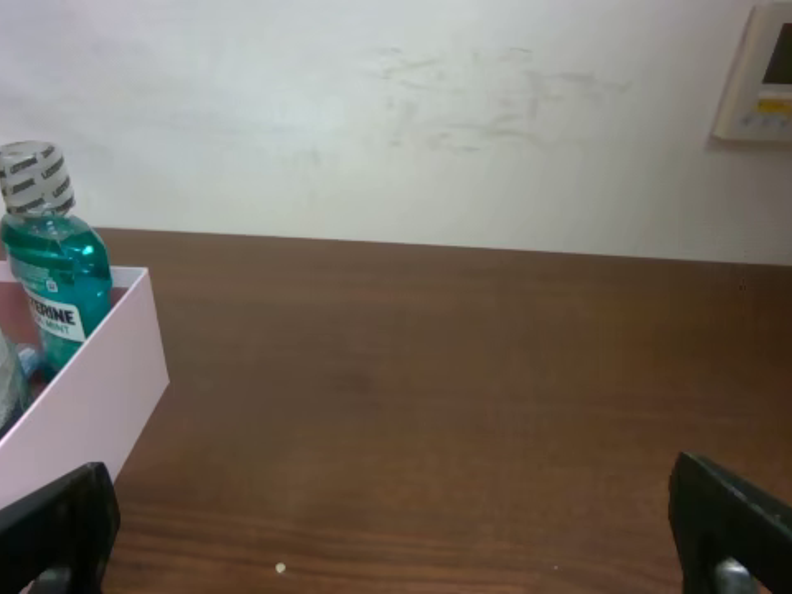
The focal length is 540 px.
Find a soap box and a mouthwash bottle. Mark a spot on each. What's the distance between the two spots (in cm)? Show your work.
Soap box: pixel (78, 428), depth ~ 26.9 cm
Mouthwash bottle: pixel (56, 249), depth ~ 29.5 cm
Offset across the image ~ 9.6 cm
Depth offset = 29.5 - 26.9 = 2.6 cm
Total distance = sqrt(offset across the image**2 + depth offset**2) = sqrt(9.6**2 + 2.6**2) = 9.9 cm
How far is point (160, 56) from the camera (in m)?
0.542
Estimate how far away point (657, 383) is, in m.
0.410
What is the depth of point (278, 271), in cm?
54.9
